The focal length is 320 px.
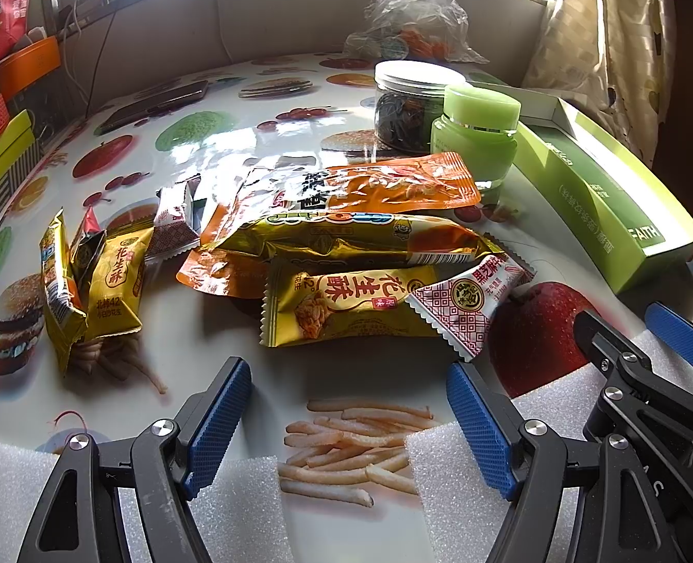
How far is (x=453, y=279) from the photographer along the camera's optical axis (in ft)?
0.40

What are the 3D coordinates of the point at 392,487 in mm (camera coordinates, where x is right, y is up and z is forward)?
(16, -73, 95)

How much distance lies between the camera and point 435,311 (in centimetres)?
11.9

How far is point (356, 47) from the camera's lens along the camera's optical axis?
0.43 metres

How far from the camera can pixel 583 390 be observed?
10.4 centimetres

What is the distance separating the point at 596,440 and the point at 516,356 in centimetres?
5.9

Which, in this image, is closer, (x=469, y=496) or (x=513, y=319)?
(x=469, y=496)

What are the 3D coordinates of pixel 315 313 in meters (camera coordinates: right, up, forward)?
(-0.012, -0.012, 0.120)

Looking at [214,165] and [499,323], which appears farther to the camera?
[214,165]

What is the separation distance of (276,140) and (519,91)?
0.884ft

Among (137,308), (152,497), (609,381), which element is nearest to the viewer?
(152,497)

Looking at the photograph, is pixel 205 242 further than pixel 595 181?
No

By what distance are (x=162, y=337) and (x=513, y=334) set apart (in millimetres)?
165

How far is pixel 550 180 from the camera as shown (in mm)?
186

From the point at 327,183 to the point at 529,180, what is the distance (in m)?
0.16

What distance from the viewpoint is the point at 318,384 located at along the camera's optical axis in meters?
0.12

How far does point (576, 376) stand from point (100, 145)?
1.598ft

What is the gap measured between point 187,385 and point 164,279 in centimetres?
6.4

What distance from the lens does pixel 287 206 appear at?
0.532 ft

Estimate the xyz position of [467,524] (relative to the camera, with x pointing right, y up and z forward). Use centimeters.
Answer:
(4.3, -8.6, 8.2)

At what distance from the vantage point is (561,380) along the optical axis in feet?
0.36

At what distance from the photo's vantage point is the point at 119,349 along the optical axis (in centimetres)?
12.4

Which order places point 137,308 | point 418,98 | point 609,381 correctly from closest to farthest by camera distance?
point 609,381 → point 137,308 → point 418,98
